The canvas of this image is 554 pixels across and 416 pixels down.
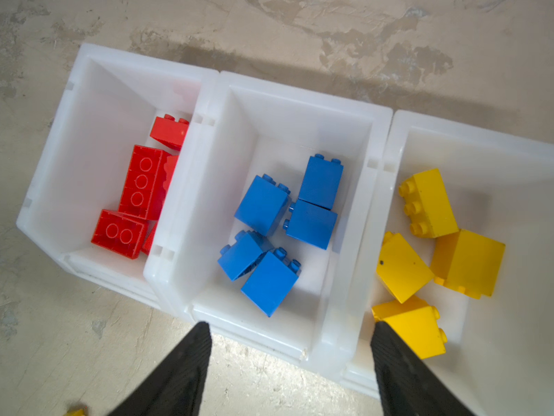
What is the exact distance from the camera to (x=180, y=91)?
0.634 feet

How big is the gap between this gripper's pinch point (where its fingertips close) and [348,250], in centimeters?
6.3

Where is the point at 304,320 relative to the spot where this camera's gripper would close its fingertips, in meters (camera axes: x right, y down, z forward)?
(0.019, 0.043, 0.111)

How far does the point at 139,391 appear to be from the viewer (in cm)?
6.5

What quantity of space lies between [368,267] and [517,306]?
0.107 meters

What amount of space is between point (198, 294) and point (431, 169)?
0.689ft

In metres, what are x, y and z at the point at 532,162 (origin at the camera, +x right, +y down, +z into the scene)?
(0.151, -0.025, 0.128)

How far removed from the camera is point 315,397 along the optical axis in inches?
8.17

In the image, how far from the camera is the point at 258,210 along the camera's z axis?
0.644ft

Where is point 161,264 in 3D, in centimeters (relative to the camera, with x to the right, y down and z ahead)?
(-7.5, 3.5, 16.0)

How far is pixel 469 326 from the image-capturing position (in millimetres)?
183

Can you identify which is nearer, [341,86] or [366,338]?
[366,338]

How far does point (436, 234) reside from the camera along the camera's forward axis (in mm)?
170

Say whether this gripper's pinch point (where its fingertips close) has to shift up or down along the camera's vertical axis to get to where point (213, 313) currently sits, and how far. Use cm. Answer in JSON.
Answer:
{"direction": "down", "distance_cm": 2.7}

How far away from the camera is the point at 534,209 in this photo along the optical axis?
148 millimetres

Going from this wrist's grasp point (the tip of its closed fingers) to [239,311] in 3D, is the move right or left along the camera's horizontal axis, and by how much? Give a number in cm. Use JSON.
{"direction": "left", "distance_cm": 3.5}

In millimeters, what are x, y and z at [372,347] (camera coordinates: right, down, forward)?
(39, 53, 94)

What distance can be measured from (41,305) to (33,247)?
60mm

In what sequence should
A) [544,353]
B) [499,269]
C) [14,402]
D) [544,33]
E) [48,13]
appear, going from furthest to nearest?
[48,13] → [14,402] → [544,33] → [499,269] → [544,353]

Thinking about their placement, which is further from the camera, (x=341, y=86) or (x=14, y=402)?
(x=14, y=402)

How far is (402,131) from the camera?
138mm

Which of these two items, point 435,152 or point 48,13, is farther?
point 48,13

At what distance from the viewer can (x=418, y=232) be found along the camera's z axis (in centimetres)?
18.4

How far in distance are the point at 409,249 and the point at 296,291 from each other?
0.102 metres

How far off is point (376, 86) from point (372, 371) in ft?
0.754

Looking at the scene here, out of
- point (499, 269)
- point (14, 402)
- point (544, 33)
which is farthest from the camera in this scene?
point (14, 402)

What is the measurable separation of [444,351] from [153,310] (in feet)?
0.843
